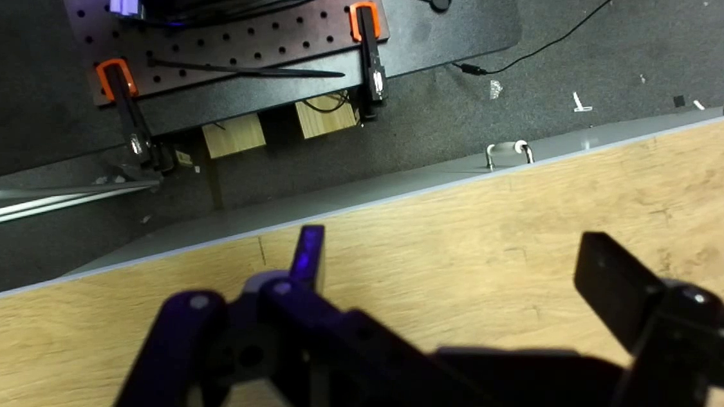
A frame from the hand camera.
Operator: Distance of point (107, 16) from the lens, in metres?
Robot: 0.46
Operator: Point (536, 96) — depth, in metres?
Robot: 1.35
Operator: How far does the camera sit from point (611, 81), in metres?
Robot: 1.38
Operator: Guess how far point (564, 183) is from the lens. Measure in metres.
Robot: 0.46
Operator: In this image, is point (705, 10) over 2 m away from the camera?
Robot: no
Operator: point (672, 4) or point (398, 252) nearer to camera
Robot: point (398, 252)
